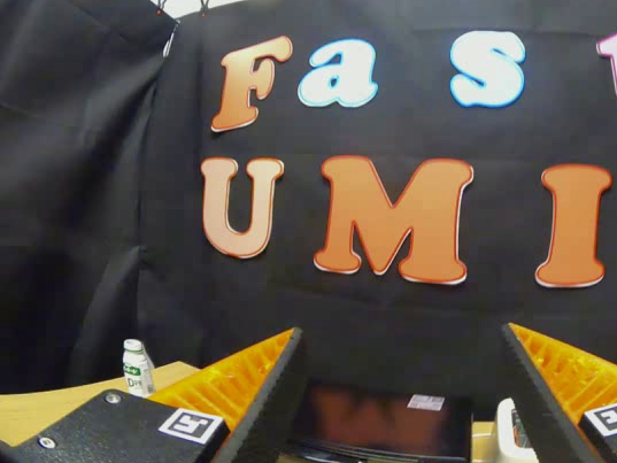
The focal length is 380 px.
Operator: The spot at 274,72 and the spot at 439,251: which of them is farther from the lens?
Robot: Farther: the spot at 274,72
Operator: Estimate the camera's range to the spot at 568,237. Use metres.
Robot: It's about 0.641 m away.
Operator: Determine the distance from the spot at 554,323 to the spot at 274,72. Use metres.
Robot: About 1.051 m apart.
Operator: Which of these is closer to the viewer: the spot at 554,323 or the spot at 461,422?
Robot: The spot at 461,422 is in front.
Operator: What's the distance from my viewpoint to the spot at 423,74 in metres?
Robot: About 0.817 m from the camera.
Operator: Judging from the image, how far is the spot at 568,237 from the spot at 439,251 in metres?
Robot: approx 0.279 m
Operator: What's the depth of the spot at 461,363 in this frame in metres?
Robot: 0.719 m, roughly.
